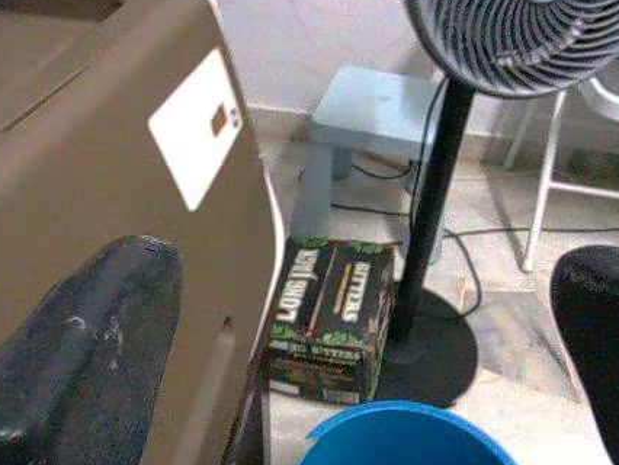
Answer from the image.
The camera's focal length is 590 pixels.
<question>Depth-wise, which is further back, the point at (201, 58) or the point at (66, 60)? Answer in JSON.</question>
<answer>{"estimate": "point at (201, 58)"}</answer>
<question>Depth-wise, which is further back, the point at (135, 166) or the point at (409, 308)? Answer in JSON.</question>
<answer>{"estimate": "point at (409, 308)"}</answer>
<question>Depth-wise, which is further back, the point at (608, 387) or the point at (195, 208)? Answer in JSON.</question>
<answer>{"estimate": "point at (195, 208)"}</answer>
